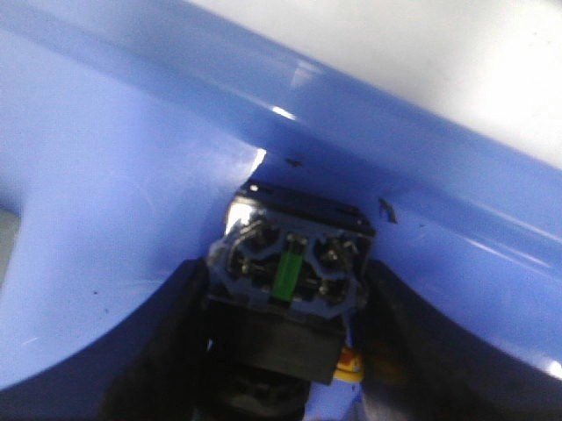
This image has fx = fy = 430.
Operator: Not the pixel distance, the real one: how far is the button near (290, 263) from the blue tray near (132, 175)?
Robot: I get 2.4in.
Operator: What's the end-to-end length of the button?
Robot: About 0.5in, I think.
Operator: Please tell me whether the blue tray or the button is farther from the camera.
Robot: It's the blue tray.
